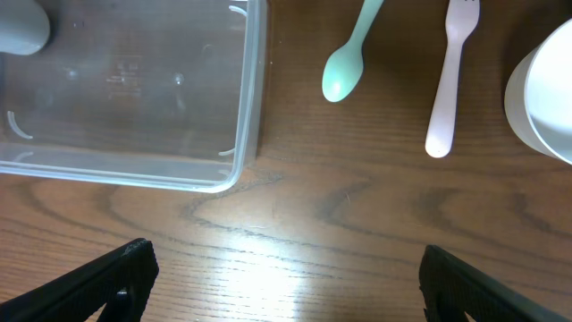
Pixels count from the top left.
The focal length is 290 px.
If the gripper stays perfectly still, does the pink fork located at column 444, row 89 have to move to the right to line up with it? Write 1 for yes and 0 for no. 0
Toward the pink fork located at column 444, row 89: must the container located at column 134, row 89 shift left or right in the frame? Right
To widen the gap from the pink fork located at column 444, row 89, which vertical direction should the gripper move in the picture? Down
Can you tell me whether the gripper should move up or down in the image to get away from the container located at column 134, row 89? Down
